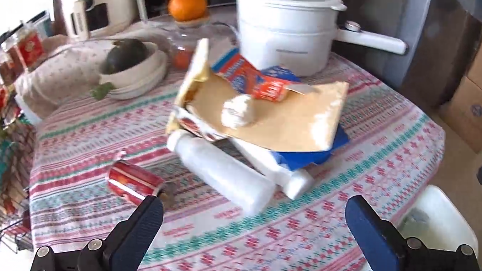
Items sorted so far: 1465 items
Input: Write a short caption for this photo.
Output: Empty packaging on a striped tablecloth
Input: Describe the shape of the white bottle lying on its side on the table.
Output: long and cylindrical
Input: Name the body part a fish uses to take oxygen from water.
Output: A fish uses its gills to take oxygen from water.
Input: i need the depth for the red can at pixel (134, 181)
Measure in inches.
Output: ~9.1 inches
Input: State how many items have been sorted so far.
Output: 1465 items
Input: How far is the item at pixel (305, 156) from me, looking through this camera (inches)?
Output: ~9.6 inches
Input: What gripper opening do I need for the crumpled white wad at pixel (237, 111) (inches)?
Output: ~1.5 inches
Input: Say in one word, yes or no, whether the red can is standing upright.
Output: No
